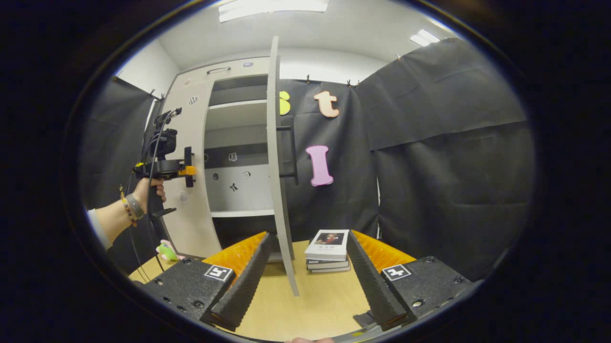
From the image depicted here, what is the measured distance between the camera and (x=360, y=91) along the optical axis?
111.2 cm

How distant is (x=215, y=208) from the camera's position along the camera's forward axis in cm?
70.1

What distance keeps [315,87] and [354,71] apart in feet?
1.961

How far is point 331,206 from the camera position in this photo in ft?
3.529

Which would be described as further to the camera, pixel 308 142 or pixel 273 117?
pixel 308 142

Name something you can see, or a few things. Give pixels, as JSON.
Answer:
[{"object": "wooden table", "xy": [310, 305]}, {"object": "small green toy", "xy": [167, 250]}]

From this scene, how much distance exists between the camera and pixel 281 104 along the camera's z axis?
3.361 ft

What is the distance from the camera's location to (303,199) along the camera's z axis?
103.7cm

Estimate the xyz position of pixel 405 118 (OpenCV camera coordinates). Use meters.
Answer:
(0.616, -0.401, 0.742)

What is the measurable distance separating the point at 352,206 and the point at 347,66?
1609 millimetres

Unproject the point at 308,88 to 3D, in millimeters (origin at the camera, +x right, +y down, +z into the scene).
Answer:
(17, -842, 1119)

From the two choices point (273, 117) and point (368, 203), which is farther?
point (368, 203)

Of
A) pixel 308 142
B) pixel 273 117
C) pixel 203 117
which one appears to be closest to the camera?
pixel 273 117

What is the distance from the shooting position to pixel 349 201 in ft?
3.608

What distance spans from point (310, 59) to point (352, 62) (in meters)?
0.509

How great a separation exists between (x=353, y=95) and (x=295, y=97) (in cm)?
52.8

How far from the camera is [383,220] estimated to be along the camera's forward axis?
106.2 cm

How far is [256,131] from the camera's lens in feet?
2.383
